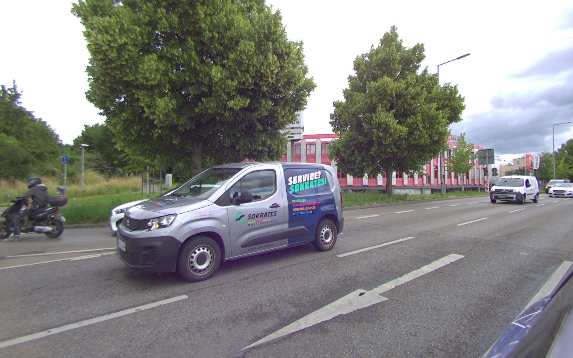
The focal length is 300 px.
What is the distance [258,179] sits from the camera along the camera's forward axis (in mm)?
5630

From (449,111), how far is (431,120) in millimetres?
1360

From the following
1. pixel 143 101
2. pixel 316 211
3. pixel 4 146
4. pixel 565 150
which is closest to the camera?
pixel 316 211

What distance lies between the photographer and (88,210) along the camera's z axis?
10.9 meters

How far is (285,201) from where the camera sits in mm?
5361

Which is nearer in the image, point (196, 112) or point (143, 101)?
point (143, 101)

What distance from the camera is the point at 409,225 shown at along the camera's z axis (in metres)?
9.26

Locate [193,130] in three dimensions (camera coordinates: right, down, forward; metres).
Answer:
(-4.06, -2.05, 12.91)

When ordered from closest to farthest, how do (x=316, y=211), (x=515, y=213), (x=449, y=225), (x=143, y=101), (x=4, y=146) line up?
(x=316, y=211), (x=449, y=225), (x=143, y=101), (x=515, y=213), (x=4, y=146)

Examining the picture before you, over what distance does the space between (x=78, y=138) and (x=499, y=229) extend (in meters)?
62.1

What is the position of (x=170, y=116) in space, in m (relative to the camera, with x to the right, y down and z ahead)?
(-4.71, -2.44, 11.99)

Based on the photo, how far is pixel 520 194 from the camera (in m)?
18.4

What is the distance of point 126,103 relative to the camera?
12175 mm

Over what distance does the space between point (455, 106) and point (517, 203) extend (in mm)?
7186

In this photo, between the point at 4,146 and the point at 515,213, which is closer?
the point at 515,213

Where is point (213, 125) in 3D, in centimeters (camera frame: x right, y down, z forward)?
(-315, -222, 1277)

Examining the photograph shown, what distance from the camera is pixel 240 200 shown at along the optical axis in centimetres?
477

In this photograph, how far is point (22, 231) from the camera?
797 cm

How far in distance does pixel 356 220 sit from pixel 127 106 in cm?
1009

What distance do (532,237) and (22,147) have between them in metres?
33.9

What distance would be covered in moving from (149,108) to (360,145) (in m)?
14.4

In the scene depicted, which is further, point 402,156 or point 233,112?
point 402,156

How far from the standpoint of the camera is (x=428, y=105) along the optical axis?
18825mm
